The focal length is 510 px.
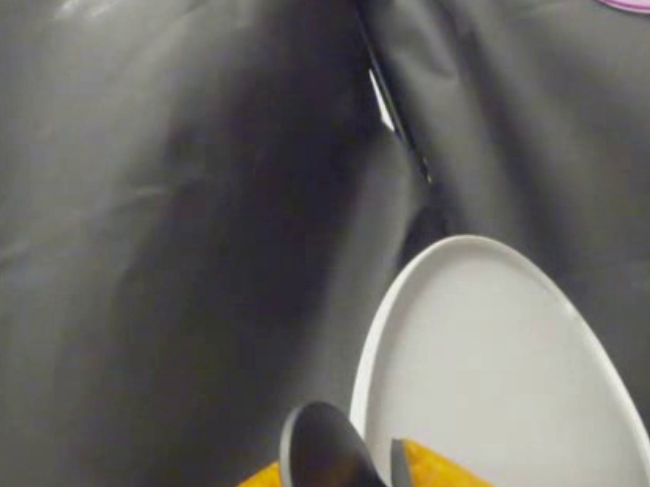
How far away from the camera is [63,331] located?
313 mm

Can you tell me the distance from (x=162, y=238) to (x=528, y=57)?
1.508 feet

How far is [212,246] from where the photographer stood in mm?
385

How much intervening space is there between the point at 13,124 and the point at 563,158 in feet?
1.78

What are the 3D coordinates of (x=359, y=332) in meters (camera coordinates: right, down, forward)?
(0.032, 0.100, 0.485)

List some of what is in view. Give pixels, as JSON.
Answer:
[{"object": "toilet lid", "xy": [511, 395]}]

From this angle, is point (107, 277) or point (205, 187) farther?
point (205, 187)

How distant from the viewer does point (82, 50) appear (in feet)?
1.15

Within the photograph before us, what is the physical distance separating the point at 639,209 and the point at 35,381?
589 mm

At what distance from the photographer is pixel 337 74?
20.06 inches

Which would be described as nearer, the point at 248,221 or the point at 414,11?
the point at 248,221

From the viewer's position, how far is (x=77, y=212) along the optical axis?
0.33 m

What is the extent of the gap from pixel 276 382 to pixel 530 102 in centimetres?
43.8

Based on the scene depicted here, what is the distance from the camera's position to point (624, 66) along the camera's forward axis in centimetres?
44.6

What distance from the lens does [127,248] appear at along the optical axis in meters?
0.34

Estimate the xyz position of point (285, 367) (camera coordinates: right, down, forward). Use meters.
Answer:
(-0.036, 0.125, 0.432)

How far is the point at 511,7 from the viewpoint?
51.5cm

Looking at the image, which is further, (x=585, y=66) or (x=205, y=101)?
(x=585, y=66)
